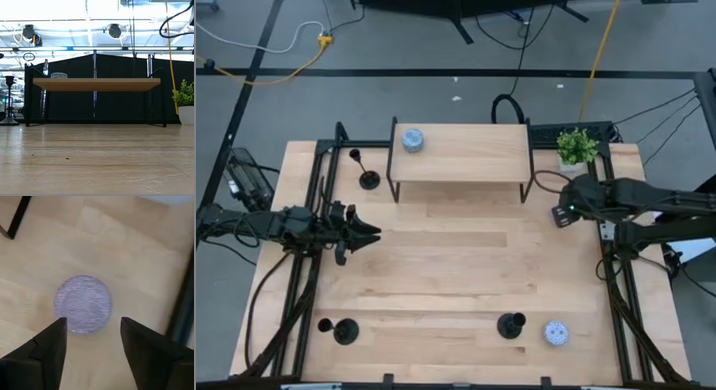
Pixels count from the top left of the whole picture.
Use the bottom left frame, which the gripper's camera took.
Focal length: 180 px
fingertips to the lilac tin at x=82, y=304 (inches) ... 3.0
